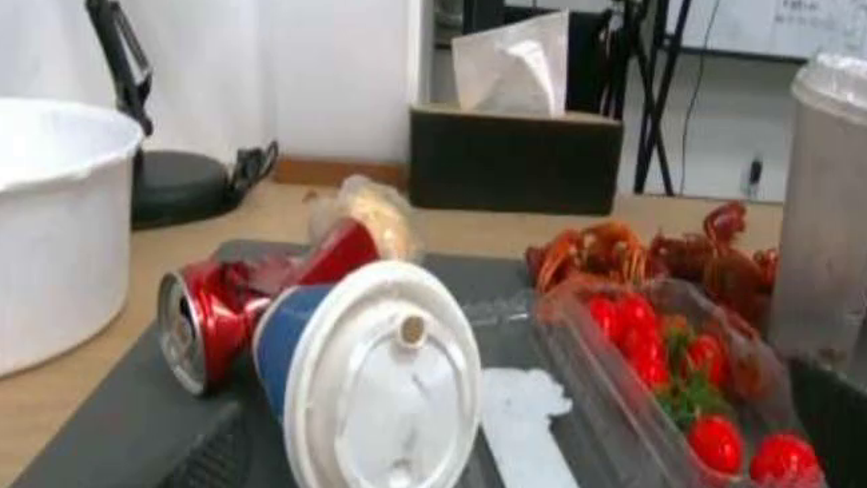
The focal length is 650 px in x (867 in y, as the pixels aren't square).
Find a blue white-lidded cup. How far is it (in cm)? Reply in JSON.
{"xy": [362, 392], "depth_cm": 26.0}
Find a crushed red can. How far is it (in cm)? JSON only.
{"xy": [222, 304], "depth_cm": 35.7}
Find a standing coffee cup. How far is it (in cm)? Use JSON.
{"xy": [838, 211], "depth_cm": 42.1}
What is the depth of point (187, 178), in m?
0.633
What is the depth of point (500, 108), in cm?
70.0
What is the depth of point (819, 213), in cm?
42.9
